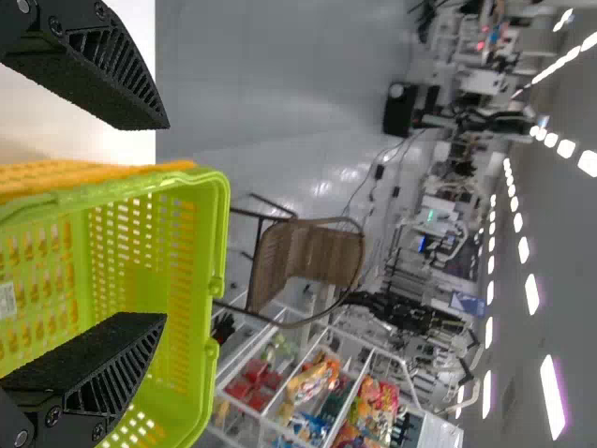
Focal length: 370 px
From this vantage point, how far off is the green basket located at 139,280? Answer in a sentence. Along the camera's viewing axis, the green basket located at 139,280 is 1.4 ft out.
From this vantage point, how far off is the spot at 245,91? Answer in a sentence. In camera coordinates, the spot at 245,91 has a depth of 6.0 ft.
Length of the straight line joining the green basket located at 139,280 and the spot at 245,91? Answer in a sentence. The spot at 245,91 lies at a distance from the green basket located at 139,280 of about 5.2 ft.
From this vantage point, how far off is the spot at 558,339? Tell me briefly. The spot at 558,339 is at a depth of 15.5 ft.
Is the spot at 246,227 more than 11 ft from where the picture was taken? Return a boolean. false
How far into the scene is the spot at 314,239, counting from the camera? Answer in a sentence. The distance between the lens and the spot at 314,239 is 6.4 ft.
